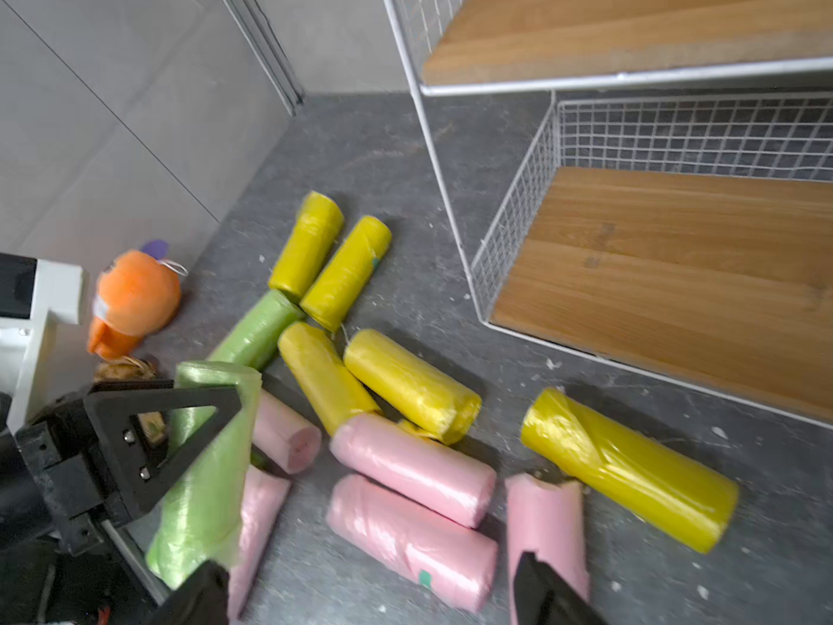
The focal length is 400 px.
Q1. What is the distance between the camera and the yellow roll at pixel 627,467?
a: 5.7 cm
b: 27.3 cm
c: 12.5 cm
d: 59.5 cm
A1. b

Q2. Could you work out how far sideways the hand needs to shift to line up with the yellow roll at pixel 627,467?
a: 16.7 cm right
b: 16.7 cm left
A2. a

